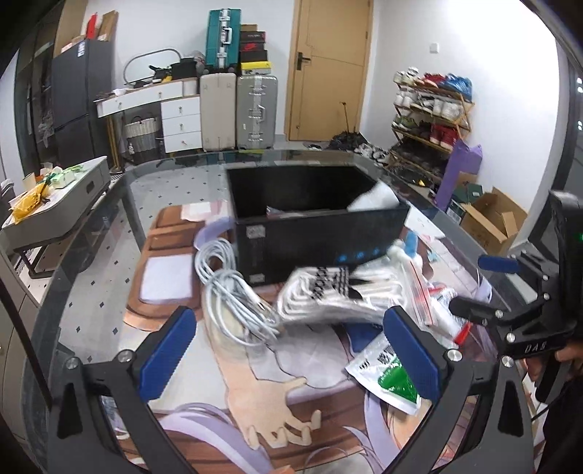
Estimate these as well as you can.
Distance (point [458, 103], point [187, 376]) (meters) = 1.839
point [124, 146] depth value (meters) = 1.637
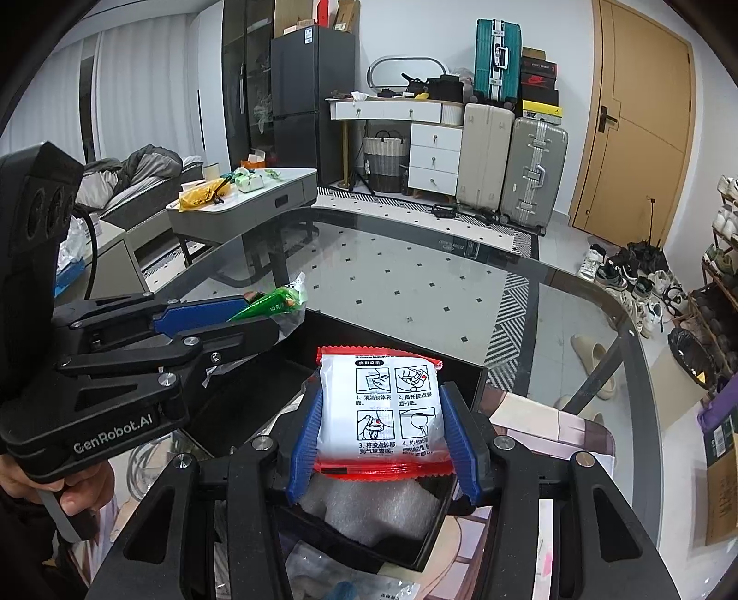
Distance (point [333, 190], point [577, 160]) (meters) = 1.936
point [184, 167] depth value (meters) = 1.260
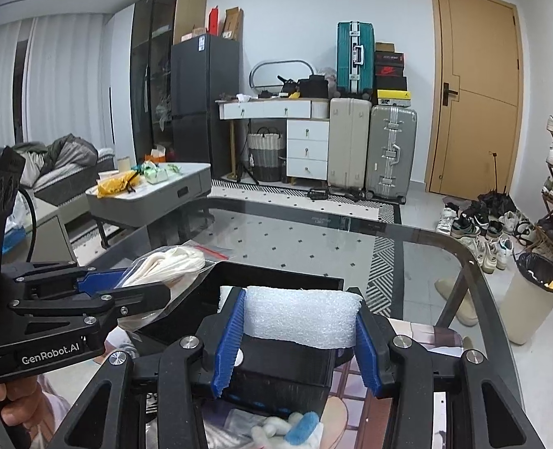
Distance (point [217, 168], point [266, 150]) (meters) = 0.542
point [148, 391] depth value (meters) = 0.062
